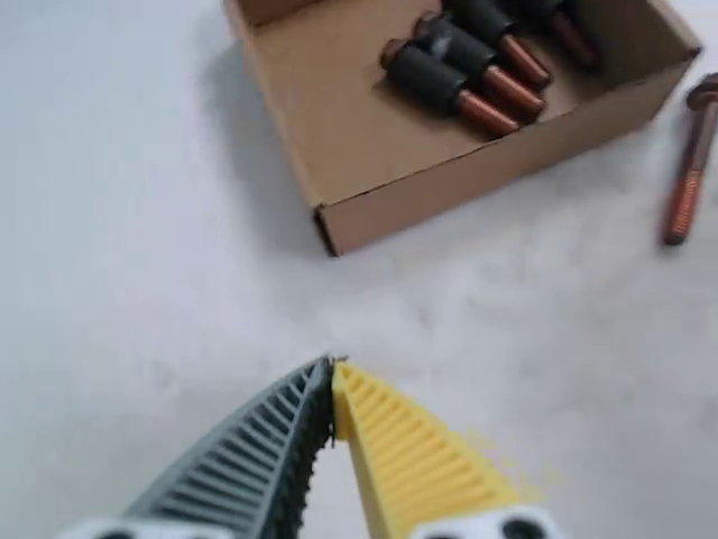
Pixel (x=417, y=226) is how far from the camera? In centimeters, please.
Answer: 22.7 cm
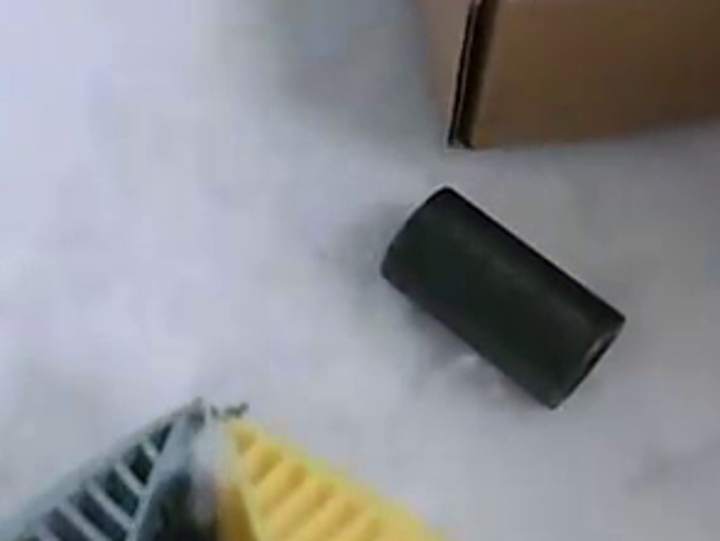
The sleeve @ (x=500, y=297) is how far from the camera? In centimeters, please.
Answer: 17.5 cm
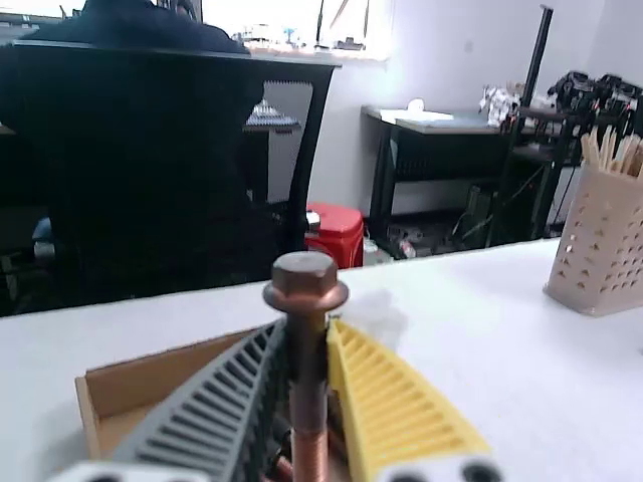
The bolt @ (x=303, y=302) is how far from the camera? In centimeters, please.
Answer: 11.2 cm
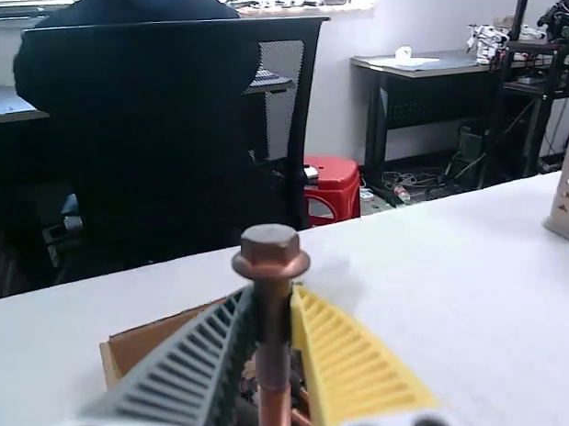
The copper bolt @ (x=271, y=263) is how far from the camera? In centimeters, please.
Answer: 11.4 cm
